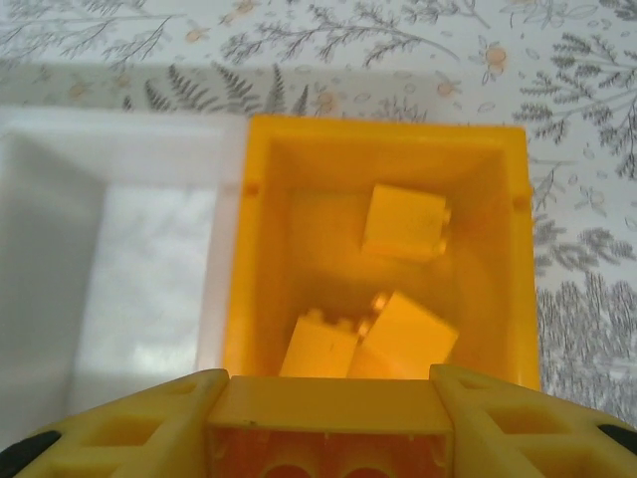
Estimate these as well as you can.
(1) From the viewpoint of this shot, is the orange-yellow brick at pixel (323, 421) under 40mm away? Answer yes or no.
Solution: no
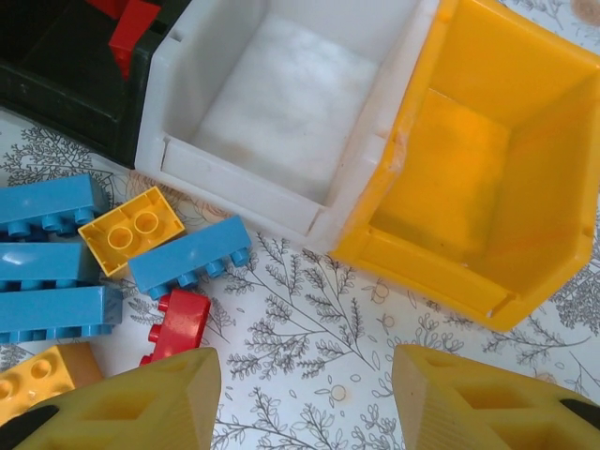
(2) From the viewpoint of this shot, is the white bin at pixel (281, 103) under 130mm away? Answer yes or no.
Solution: no
